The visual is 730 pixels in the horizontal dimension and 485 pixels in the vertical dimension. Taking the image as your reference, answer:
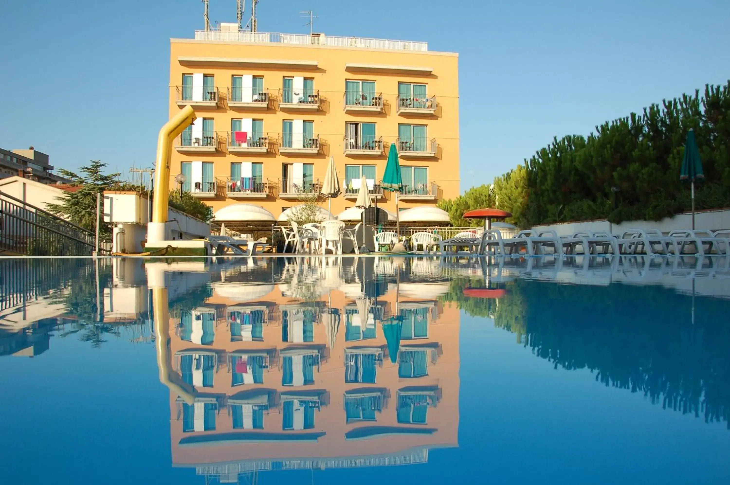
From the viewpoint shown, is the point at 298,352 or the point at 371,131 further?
the point at 371,131

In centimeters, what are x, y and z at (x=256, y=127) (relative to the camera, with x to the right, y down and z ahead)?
(-566, -599, 2794)

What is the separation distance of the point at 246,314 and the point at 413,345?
0.97 meters

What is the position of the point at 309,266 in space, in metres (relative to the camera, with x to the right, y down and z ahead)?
(-0.76, 0.32, 7.31)

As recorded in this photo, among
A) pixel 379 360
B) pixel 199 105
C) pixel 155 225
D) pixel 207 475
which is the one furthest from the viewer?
pixel 199 105

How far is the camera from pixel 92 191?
15.3 m

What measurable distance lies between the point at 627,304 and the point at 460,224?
21.2 metres

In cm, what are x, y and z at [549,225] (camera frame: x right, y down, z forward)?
(555, -50, 1606)

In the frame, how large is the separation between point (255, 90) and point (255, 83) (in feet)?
1.43

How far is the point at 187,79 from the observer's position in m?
27.5

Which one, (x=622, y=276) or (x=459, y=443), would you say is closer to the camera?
(x=459, y=443)

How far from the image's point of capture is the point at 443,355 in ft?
4.93

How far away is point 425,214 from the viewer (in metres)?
22.8

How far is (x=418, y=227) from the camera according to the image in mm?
24297

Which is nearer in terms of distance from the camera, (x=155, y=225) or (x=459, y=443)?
(x=459, y=443)

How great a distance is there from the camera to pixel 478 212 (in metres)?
15.8

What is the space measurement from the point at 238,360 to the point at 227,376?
16cm

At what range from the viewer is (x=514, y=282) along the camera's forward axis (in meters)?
4.20

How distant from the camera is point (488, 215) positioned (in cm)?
1550

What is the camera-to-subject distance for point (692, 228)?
10.9 m

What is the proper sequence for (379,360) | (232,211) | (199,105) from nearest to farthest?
(379,360), (232,211), (199,105)

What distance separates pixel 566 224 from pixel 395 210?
13.5 metres

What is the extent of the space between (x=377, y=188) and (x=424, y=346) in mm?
26264
